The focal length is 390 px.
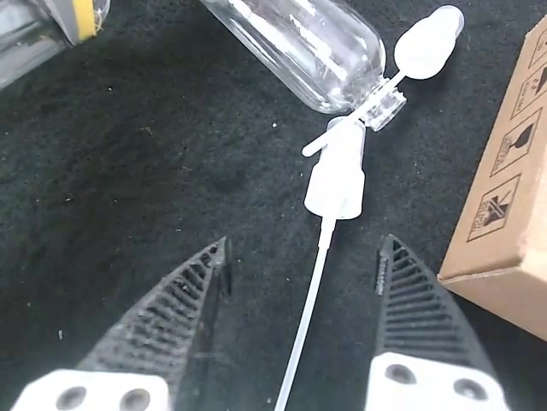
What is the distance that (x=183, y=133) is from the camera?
0.179m

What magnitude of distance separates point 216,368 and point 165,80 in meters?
0.132

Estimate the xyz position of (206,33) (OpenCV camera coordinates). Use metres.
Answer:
(-0.032, -0.085, 0.198)

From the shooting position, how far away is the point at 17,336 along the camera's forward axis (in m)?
0.149

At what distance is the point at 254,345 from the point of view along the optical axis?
5.96 inches

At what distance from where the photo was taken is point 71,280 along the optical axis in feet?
0.514

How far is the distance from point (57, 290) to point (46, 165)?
5.5 centimetres

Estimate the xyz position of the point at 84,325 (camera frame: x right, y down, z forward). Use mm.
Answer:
(-72, 48, 151)

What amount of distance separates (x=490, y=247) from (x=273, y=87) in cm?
11.6

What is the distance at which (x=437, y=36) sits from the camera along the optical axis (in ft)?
0.594

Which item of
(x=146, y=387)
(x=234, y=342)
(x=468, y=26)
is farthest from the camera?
(x=468, y=26)

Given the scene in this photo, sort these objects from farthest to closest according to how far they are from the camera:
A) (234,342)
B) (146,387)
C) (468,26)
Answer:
(468,26), (234,342), (146,387)

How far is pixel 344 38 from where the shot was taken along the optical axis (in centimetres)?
16.2

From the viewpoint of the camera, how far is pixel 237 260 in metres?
0.162

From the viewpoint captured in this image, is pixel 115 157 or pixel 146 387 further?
pixel 115 157

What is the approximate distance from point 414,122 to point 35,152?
17.5 cm

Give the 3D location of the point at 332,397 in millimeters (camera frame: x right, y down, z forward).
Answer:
(24, 73, 146)

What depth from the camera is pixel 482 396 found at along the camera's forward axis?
7.3 cm

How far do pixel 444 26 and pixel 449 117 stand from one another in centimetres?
4.2

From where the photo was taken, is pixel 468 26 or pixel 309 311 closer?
pixel 309 311

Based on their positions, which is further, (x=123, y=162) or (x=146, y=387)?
(x=123, y=162)

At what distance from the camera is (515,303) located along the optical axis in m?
0.138
